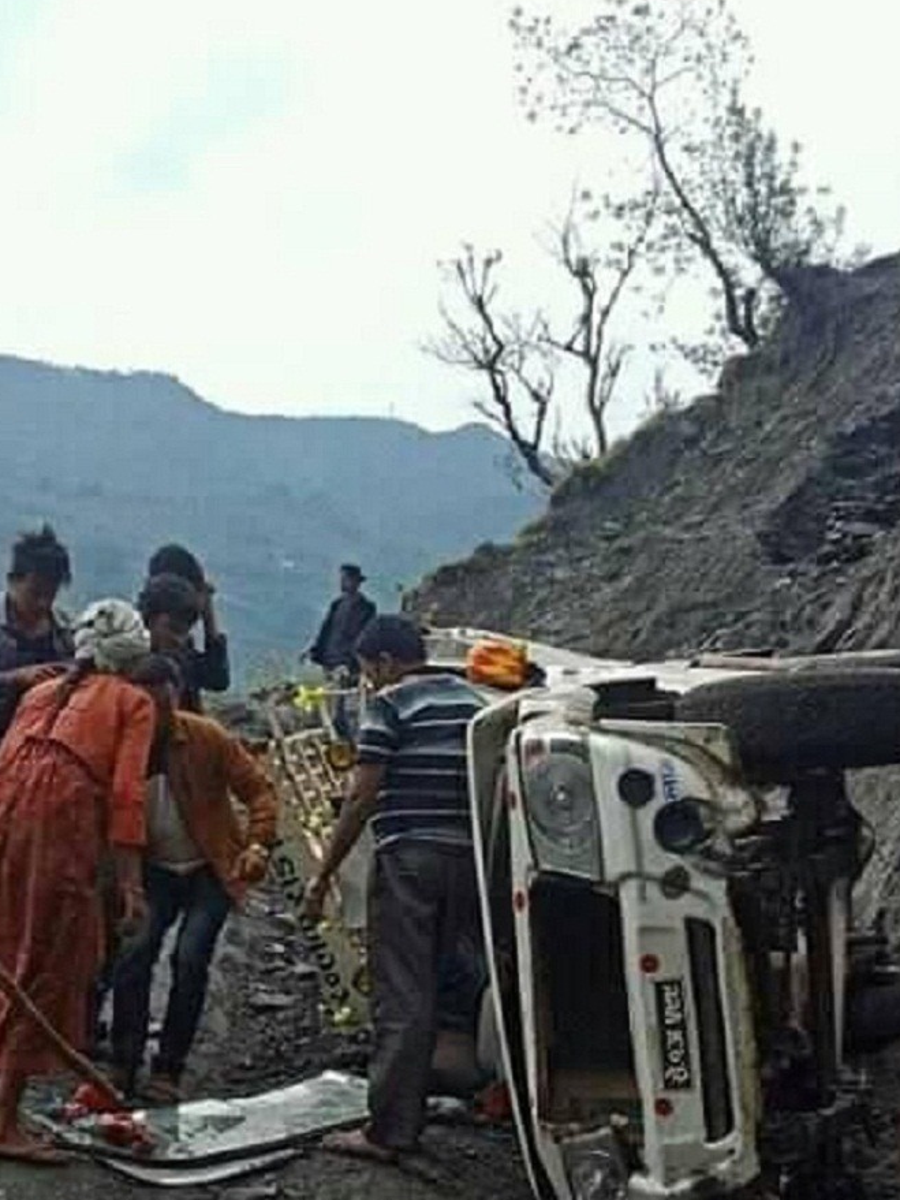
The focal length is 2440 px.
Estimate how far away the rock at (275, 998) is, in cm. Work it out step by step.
Endpoints: (248, 998), (295, 1005)
True span ≈ 18.5 cm
Apparent span = sqrt((295 - 248)^2 + (1005 - 998)^2) = 48 px
Depth = focal length * true span / apparent span = 2440 * 18.5 / 48 = 940.4 cm
